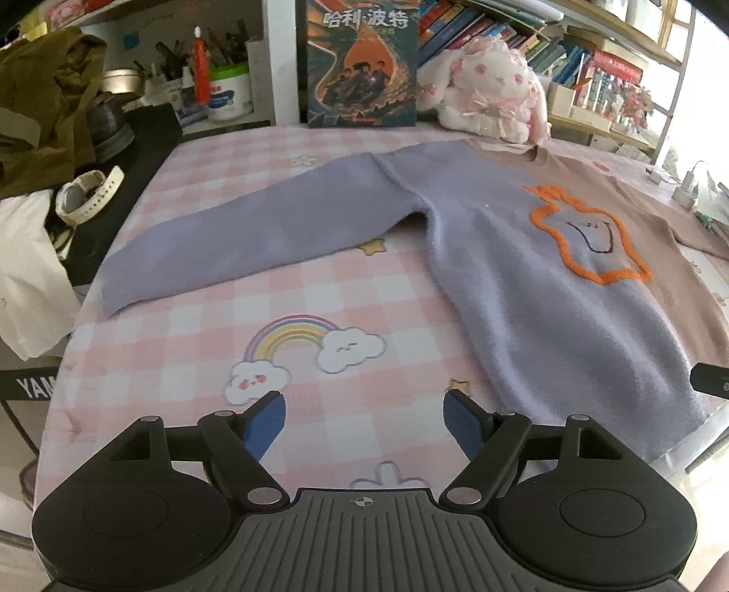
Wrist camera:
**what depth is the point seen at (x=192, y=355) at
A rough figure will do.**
20 cm.

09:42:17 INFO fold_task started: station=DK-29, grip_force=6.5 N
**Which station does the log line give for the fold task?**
The log line gives the station as DK-29.

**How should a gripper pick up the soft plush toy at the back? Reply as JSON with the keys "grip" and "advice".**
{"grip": "gentle", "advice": "Close softly around the body and lift straight up, without pulling on the ears or the bow."}

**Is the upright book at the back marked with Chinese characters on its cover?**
Yes, there are Chinese characters near the top of its cover.

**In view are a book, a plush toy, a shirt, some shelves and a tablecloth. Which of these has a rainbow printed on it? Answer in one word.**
Tablecloth

